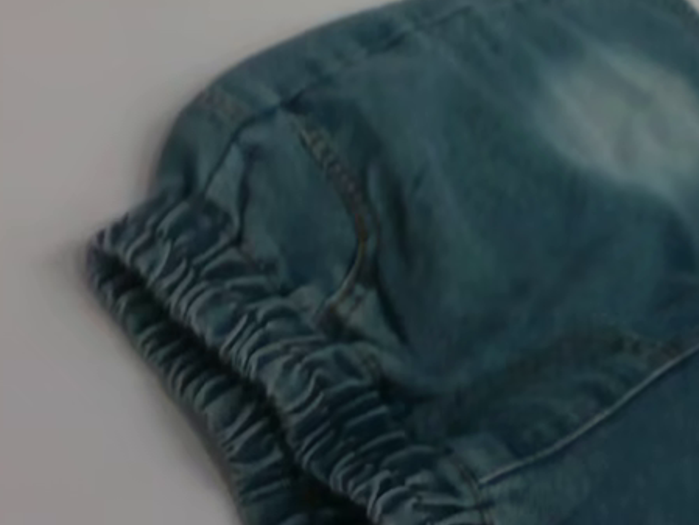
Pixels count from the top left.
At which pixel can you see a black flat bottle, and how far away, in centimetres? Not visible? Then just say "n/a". n/a
Where in the image can you see the waist? Not visible? Then just say "n/a". (326, 452)
Camera distance of point (598, 52)? 54.9 centimetres
